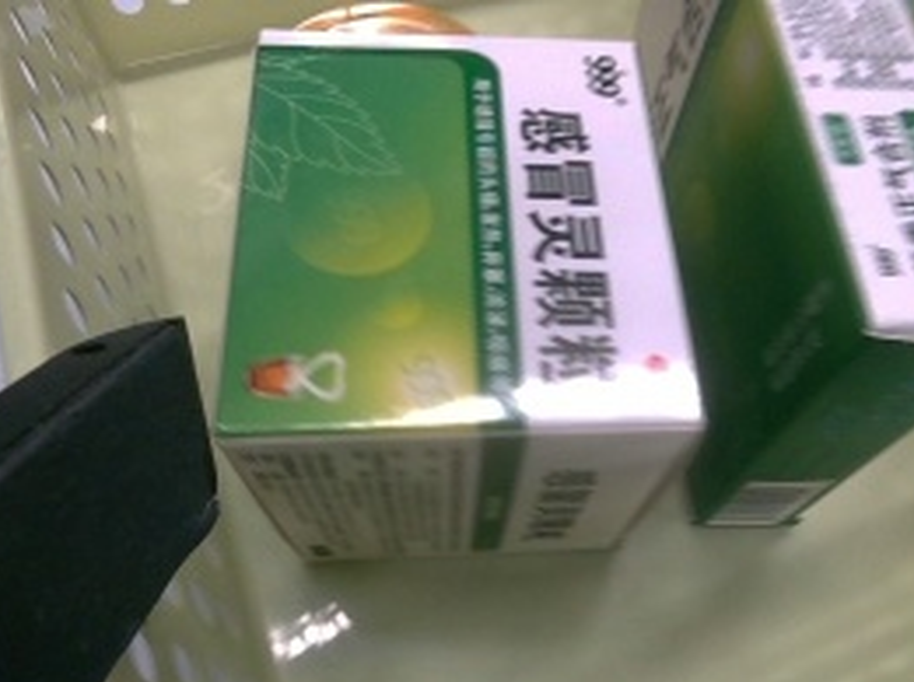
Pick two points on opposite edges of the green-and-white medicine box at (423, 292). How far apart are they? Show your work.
Real size ≈ 7.4 cm
Endpoints: (229, 292), (681, 292)
Size in the image = 681 - 229 = 452 px
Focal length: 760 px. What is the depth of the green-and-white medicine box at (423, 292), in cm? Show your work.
Depth = focal length × real size / size in the image = 760 × 7.4 / 452 = 12.4 cm
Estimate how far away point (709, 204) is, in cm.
16.4
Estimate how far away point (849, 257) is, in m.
0.115
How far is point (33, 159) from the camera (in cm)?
13.9
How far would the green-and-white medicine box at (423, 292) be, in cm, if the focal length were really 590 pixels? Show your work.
Depth = focal length × real size / size in the image = 590 × 7.4 / 452 = 9.7 cm
